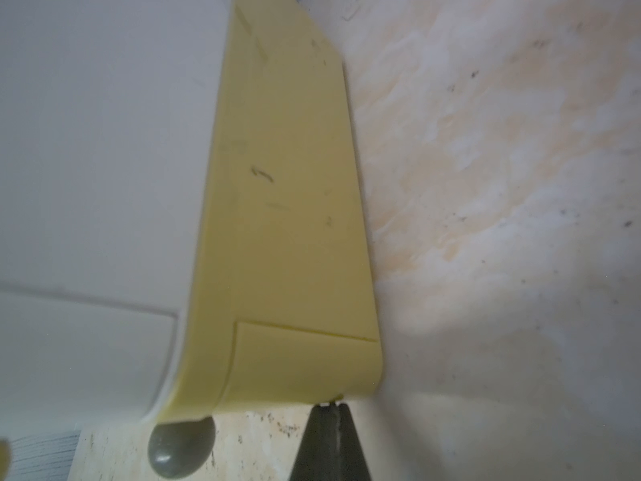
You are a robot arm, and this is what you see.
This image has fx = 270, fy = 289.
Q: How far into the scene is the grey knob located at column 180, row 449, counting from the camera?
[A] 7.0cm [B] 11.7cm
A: B
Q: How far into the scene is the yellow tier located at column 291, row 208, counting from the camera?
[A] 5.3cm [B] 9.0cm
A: B
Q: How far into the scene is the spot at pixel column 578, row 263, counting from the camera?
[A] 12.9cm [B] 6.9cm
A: B
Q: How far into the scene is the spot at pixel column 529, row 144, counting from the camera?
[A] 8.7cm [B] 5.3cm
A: A
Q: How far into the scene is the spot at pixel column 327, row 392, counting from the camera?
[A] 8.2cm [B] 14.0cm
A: A
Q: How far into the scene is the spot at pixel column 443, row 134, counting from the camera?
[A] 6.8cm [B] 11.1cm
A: B
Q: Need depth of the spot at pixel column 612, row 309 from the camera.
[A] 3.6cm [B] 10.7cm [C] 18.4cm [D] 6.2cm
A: D
